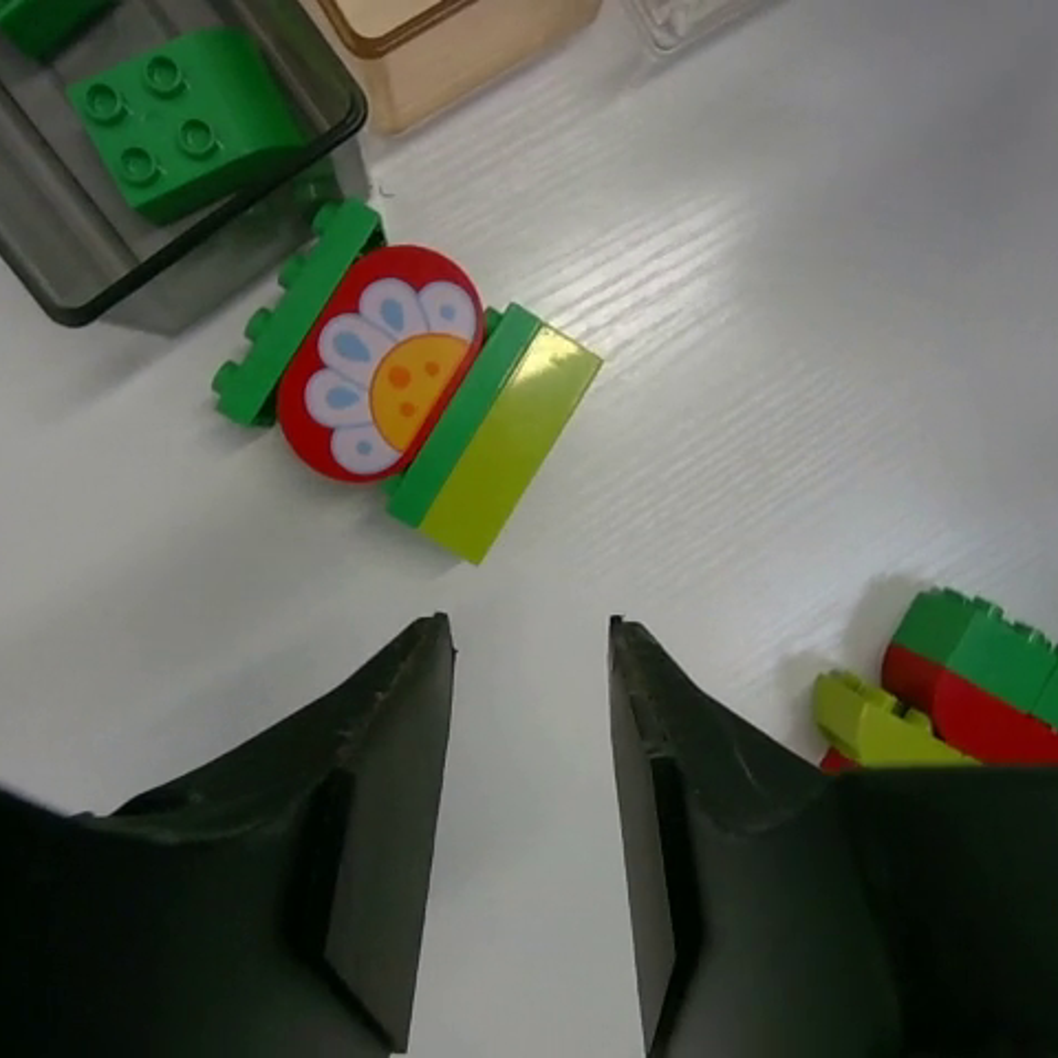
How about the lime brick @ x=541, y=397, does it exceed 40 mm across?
no
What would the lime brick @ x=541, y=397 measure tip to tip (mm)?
Somewhere around 63 mm.
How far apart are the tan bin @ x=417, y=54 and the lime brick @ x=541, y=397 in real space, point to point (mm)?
approx 83 mm
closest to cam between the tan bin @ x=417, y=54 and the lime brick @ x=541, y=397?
The tan bin, it seems.
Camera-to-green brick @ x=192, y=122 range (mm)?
213 mm, roughly.
